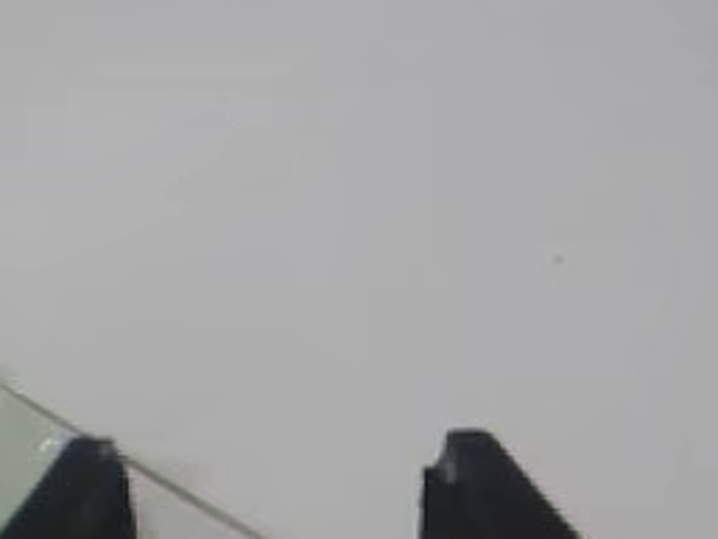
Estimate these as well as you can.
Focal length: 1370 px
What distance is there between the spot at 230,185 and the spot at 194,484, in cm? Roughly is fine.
18 centimetres.
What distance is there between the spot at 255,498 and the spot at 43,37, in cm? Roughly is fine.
37 centimetres.
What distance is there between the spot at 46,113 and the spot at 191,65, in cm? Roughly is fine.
8 centimetres.
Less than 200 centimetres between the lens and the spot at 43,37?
Yes.
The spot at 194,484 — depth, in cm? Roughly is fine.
41 centimetres.
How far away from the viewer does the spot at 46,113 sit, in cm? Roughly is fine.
62 centimetres.
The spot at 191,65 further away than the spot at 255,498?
Yes.
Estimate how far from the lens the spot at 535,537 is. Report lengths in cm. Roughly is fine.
10 centimetres.
